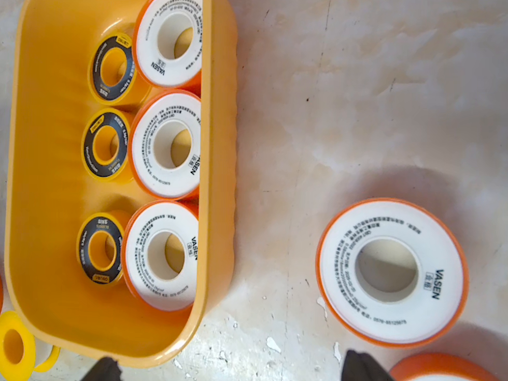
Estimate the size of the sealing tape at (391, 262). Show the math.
Physical span ≈ 7.1 cm
Edge pixels: (342, 322), (441, 223)
Span in the image = √((441 − 342)² + (322 − 223)²) = 140 px
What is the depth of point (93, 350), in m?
0.207
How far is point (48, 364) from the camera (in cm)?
31.5
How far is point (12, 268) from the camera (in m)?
0.247
